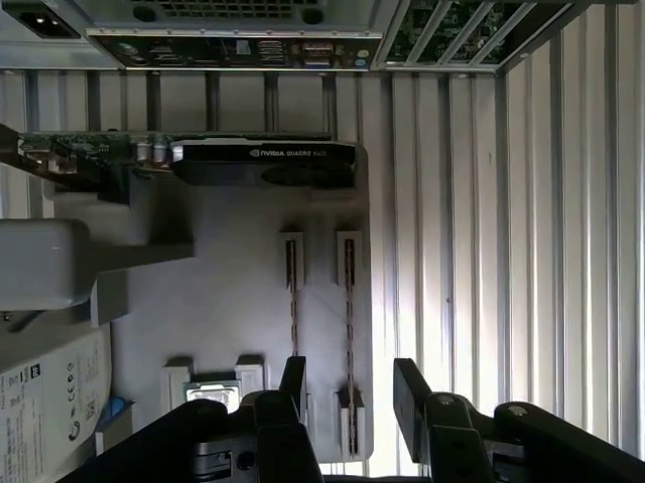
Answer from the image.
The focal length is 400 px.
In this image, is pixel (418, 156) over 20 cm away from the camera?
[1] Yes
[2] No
1
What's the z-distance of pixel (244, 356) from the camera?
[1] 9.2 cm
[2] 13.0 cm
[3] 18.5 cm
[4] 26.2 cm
4
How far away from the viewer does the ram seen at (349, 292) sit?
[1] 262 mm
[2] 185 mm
1
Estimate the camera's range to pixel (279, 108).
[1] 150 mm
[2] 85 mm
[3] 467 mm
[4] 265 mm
4
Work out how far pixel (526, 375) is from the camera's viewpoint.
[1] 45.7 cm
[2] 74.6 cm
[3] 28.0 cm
3
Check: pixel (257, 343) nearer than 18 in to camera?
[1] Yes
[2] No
1
